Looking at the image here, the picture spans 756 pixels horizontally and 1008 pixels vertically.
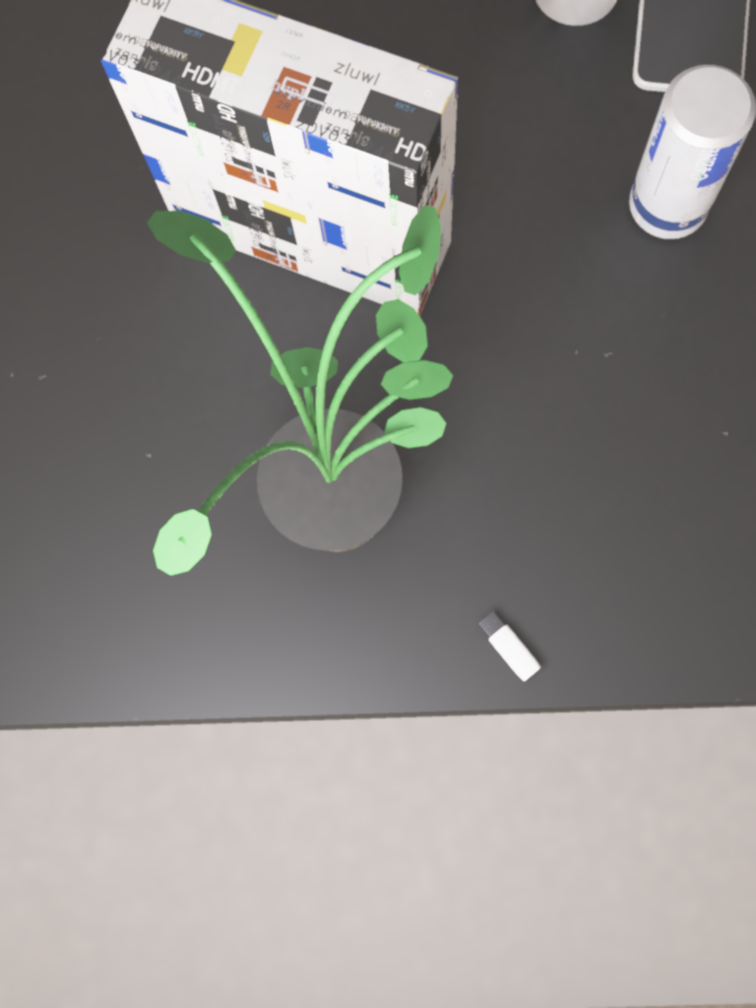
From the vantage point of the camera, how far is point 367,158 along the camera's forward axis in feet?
2.17

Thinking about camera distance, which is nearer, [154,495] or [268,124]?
[268,124]

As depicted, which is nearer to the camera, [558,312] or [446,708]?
[446,708]

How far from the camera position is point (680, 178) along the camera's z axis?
77.7cm

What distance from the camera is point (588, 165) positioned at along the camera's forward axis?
2.878ft

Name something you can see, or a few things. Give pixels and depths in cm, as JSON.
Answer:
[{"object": "box", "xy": [288, 136], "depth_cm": 67.1}]

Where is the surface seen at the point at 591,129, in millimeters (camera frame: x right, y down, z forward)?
(146, -257, 883)

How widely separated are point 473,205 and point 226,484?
0.40 meters

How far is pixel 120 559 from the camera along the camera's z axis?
832mm

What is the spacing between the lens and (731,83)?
740 mm

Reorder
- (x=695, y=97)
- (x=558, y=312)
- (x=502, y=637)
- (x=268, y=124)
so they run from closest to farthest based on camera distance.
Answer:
(x=268, y=124), (x=695, y=97), (x=502, y=637), (x=558, y=312)

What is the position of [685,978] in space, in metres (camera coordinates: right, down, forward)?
(0.378, 0.584, 1.580)

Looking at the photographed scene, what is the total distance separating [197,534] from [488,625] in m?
0.32

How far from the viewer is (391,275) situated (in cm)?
80.4

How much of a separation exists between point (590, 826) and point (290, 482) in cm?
101.2

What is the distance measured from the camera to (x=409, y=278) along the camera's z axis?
0.48 metres

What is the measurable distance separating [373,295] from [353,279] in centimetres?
2.2

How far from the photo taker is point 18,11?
3.013ft
